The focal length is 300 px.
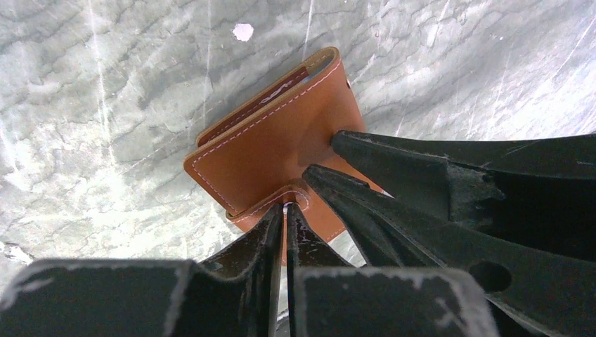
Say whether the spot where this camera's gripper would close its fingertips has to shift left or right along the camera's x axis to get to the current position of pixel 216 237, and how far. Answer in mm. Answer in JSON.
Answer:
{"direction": "left", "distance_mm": 39}

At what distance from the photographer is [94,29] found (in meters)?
0.092

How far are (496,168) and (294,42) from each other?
0.287ft

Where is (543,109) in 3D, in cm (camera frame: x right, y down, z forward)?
(21.4, -5.2, 26.0)

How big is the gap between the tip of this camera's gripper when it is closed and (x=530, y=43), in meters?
0.192

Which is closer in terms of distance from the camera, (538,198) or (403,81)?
(538,198)

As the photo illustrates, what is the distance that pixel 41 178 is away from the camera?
110 mm

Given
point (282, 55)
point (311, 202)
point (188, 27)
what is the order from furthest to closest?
point (311, 202) > point (282, 55) > point (188, 27)

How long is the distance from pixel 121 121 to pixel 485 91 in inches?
8.54

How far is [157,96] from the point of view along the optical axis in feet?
0.367

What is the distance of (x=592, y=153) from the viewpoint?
87mm

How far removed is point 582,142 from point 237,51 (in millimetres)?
118

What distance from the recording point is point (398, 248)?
0.331 ft

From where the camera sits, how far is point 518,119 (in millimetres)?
248

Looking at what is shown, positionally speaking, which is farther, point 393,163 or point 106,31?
point 393,163

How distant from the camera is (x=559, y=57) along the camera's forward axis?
0.222m

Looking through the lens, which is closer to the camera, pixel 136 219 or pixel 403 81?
pixel 136 219

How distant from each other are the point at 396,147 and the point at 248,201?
0.069 meters

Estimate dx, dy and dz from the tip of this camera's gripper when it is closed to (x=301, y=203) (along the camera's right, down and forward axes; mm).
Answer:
(8, -1, 2)

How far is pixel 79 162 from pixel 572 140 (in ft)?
0.552

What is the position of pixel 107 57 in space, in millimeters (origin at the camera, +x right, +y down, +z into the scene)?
(-62, -37, 98)

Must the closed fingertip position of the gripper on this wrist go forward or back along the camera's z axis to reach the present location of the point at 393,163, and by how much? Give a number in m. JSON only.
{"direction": "back", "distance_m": 0.022}

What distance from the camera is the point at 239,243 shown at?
0.304 feet

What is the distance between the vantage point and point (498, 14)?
0.548 ft

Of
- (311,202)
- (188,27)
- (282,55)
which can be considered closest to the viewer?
(188,27)

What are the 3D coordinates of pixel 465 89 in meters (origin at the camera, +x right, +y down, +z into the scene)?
(0.108, -0.052, 0.193)

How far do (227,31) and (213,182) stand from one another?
59mm
